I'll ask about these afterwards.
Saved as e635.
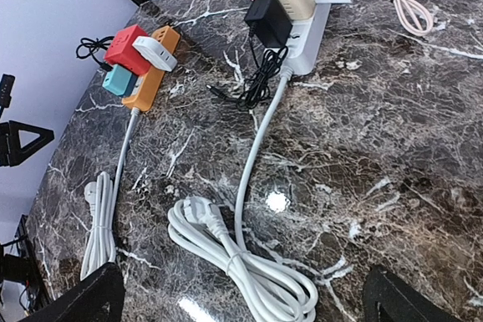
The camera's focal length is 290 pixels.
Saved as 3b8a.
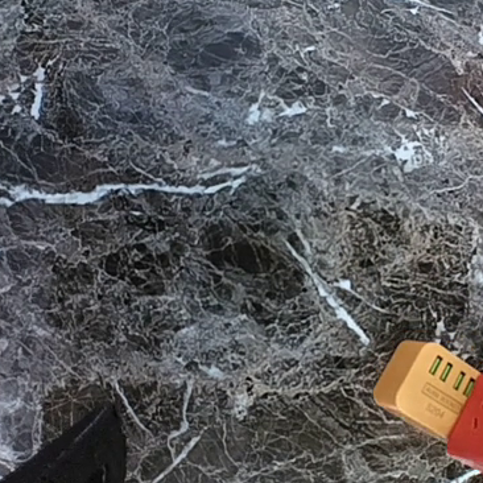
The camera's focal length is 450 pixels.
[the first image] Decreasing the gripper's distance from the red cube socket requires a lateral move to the left.
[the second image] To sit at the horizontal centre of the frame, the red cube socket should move left.
